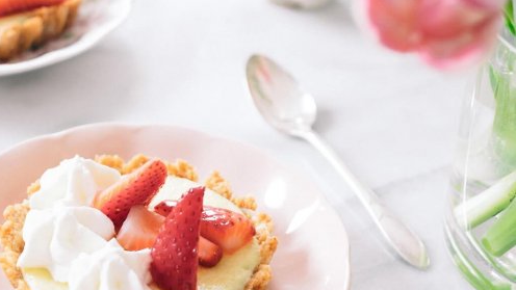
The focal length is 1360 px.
<question>What distance is the silver spoon at pixel (x=300, y=125) from the camera at? (Unit: cm)</question>
<answer>66.2 cm</answer>
